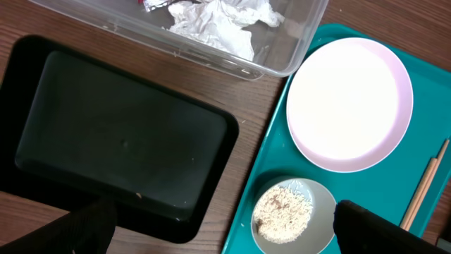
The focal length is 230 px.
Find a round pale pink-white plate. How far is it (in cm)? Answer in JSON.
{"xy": [349, 101], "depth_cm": 33.2}
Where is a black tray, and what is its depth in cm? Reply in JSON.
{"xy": [108, 137], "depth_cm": 30.9}
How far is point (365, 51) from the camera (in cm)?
31.4
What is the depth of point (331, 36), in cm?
31.5
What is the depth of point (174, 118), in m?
0.315
